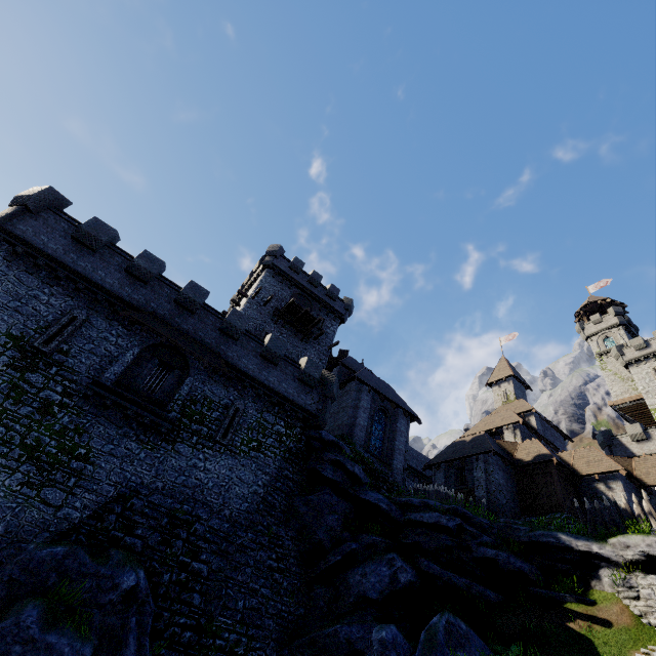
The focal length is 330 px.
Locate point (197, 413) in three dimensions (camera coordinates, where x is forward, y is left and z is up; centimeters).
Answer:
(1755, 699, -458)

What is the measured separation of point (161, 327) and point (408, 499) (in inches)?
669

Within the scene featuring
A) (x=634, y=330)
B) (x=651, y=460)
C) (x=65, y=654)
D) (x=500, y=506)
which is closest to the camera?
(x=65, y=654)

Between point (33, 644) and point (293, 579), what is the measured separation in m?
10.2

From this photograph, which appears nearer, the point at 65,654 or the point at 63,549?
the point at 65,654

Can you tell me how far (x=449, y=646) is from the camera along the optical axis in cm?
1150

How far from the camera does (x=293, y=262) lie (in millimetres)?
35250

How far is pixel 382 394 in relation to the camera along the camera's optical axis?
1017 inches

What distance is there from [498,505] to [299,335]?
21098mm

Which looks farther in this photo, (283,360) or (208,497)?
(283,360)

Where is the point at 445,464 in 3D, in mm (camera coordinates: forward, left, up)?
(29172, -10438, -12170)

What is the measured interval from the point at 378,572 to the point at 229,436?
388 inches

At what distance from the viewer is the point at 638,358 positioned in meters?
45.5

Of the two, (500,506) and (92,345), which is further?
(500,506)

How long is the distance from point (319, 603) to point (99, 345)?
53.7ft

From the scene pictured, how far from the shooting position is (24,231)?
53.8 feet

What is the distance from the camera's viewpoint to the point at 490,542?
17094 mm

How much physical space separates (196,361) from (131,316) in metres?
4.11

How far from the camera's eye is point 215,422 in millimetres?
17875

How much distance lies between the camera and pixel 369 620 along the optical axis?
14.0 metres

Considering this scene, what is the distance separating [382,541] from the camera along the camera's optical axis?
677 inches

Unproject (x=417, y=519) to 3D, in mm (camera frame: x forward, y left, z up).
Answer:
(17891, -4892, -10427)

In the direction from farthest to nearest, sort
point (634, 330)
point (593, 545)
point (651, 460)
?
point (634, 330)
point (651, 460)
point (593, 545)
